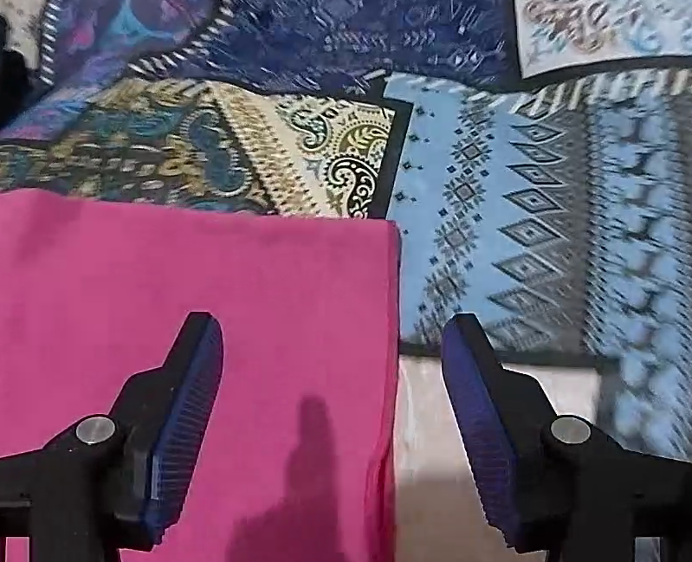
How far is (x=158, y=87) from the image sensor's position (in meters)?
0.234

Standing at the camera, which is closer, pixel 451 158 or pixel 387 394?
pixel 387 394

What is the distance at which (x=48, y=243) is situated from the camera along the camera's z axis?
0.199 m

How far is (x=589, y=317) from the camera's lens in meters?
0.176

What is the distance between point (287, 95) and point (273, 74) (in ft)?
0.135

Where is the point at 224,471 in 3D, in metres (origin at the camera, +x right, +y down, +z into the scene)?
(-0.041, 0.067, 0.174)

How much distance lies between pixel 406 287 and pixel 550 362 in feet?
0.205

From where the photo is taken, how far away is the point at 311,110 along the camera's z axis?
0.737ft

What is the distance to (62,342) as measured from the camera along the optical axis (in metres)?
0.191

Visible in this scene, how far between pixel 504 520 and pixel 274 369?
0.125 m

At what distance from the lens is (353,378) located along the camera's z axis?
188 millimetres

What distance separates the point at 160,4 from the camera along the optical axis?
0.359m

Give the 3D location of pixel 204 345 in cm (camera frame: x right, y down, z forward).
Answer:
(-2.9, 1.4, 10.7)

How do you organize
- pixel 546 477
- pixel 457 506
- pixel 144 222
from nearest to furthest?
1. pixel 546 477
2. pixel 457 506
3. pixel 144 222

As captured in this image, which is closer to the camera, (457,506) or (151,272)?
(457,506)

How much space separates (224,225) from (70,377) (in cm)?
8.7

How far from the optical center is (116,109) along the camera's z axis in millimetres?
236

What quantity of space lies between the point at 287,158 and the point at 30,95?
0.262 metres

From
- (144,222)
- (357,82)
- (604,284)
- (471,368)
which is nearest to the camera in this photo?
(471,368)

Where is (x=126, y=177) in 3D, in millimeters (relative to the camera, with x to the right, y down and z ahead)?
(-95, -43, 214)

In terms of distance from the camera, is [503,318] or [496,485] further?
[503,318]

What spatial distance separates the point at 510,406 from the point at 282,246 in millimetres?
134

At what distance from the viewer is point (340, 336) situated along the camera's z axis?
0.195 m
